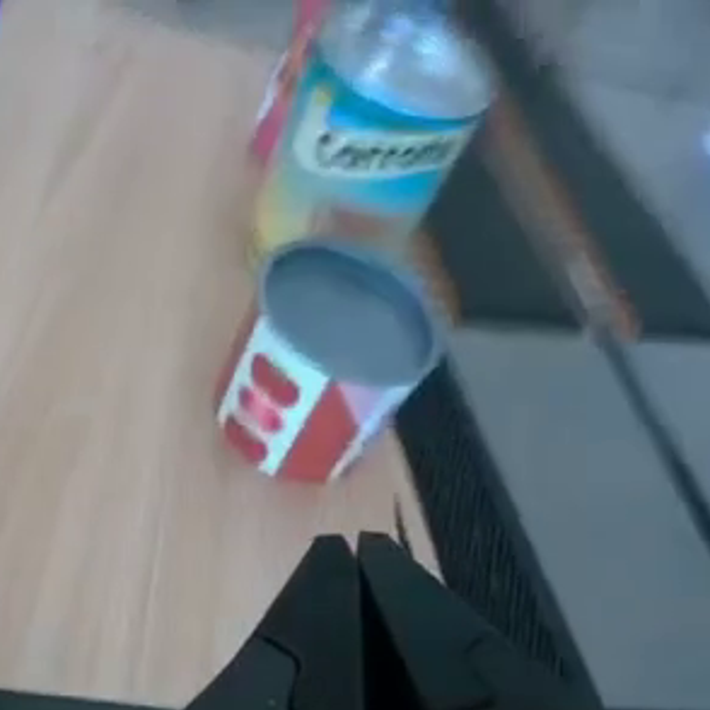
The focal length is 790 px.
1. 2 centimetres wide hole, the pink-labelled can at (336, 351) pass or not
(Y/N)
N.
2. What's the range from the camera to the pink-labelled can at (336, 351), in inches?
It's roughly 9.2 inches from the lens.
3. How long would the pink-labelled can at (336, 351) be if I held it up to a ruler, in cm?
It comes to about 7.9 centimetres.
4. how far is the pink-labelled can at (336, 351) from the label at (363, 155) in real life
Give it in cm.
Best guess: 8.5 centimetres.
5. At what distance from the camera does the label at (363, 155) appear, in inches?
Roughly 10.8 inches from the viewpoint.
